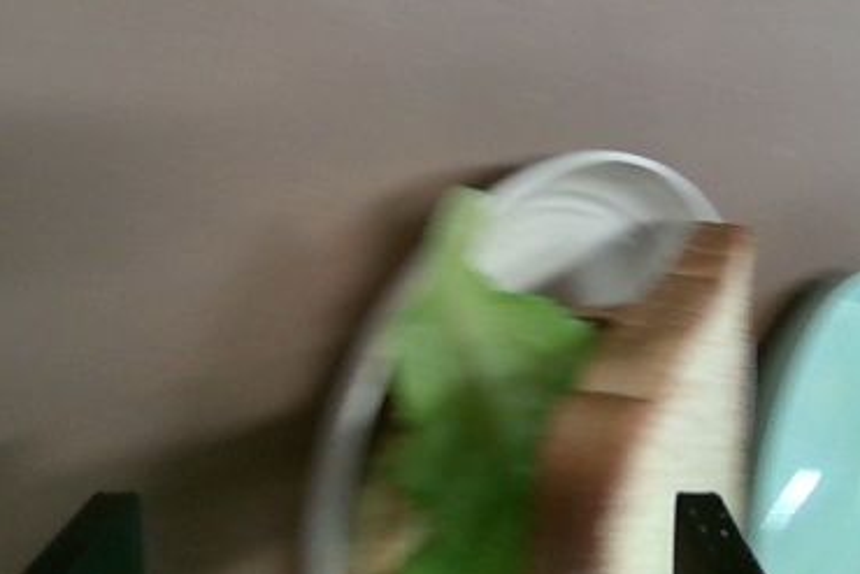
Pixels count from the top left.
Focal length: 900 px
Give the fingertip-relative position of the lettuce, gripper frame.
0.014 m to the right / 0.010 m up / 0.061 m forward

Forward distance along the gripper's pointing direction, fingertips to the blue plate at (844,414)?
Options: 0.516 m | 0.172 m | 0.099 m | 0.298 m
0.298 m

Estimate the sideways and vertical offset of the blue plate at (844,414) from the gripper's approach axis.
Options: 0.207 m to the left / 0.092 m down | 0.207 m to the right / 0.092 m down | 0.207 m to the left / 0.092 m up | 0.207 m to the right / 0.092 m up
0.207 m to the right / 0.092 m down

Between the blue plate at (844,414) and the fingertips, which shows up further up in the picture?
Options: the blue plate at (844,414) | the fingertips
the blue plate at (844,414)

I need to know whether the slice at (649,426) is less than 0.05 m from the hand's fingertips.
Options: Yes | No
No

